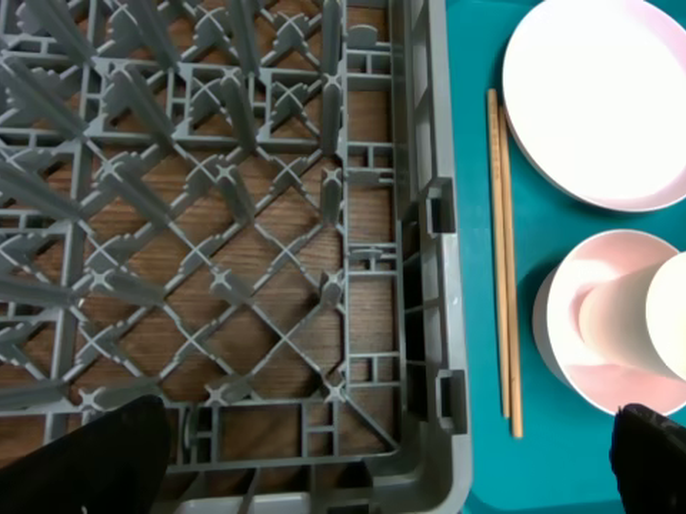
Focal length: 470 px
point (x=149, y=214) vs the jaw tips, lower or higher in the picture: higher
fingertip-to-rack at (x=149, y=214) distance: 23.1 centimeters
